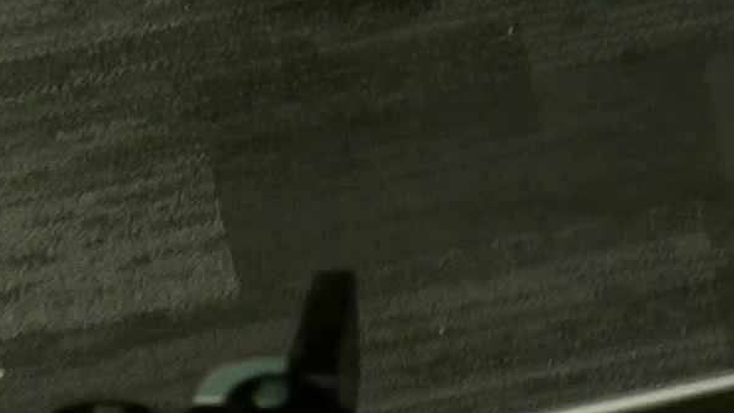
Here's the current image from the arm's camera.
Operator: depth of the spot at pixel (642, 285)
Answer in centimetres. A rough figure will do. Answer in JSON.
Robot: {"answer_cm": 105}
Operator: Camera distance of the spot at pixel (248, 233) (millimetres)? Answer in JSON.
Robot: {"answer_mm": 1091}
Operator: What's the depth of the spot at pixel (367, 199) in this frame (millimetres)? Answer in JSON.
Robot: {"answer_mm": 1083}
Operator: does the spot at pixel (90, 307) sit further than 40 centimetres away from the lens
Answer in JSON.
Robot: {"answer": true}
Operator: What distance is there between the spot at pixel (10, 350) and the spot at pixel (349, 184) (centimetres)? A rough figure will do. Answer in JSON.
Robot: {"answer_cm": 45}
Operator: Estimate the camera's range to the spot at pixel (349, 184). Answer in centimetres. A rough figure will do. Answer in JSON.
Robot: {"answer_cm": 109}
